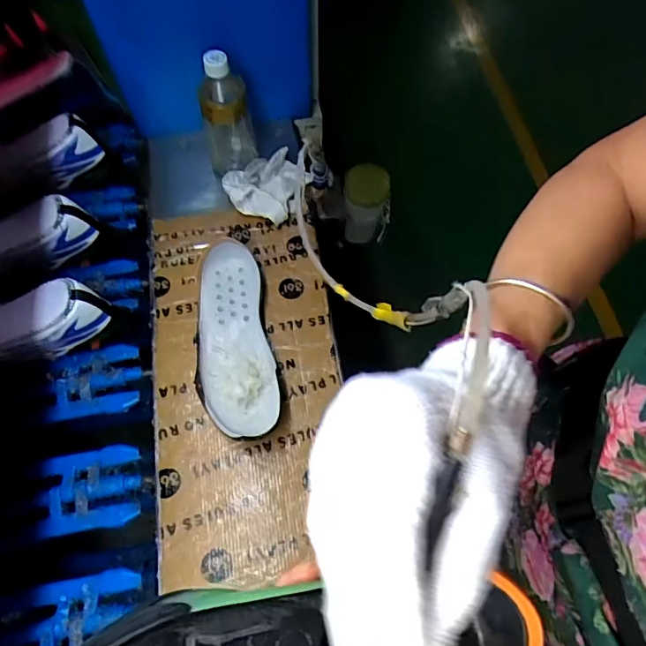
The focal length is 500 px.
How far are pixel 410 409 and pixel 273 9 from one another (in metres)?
0.660

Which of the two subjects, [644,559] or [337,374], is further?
[337,374]

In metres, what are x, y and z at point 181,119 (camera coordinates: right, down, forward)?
(-0.222, -0.319, 0.785)

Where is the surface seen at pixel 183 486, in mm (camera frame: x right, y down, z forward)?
(-159, 186, 568)

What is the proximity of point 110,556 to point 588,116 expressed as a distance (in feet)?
3.895

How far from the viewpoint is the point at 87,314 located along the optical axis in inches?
23.45

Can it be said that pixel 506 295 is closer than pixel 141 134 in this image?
Yes

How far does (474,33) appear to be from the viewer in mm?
1404

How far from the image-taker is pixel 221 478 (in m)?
0.570

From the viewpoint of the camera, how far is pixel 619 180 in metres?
0.320

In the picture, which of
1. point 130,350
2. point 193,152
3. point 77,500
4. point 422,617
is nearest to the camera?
point 422,617

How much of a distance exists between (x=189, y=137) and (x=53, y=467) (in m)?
0.517

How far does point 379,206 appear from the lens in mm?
791

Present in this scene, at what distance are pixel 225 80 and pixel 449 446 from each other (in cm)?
57.7

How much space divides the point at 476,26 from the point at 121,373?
4.368 feet

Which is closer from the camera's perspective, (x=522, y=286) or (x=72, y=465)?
(x=522, y=286)

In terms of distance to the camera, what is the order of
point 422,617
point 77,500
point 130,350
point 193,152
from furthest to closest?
1. point 193,152
2. point 130,350
3. point 77,500
4. point 422,617

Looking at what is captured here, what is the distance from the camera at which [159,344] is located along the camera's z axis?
0.633 metres

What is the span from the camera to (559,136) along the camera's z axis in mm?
1077

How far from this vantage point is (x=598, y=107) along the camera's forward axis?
3.311 ft

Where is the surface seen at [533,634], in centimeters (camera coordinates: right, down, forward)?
(10.3, 15.3, 24.5)

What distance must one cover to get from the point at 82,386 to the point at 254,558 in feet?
1.020

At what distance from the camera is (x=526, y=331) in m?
0.270
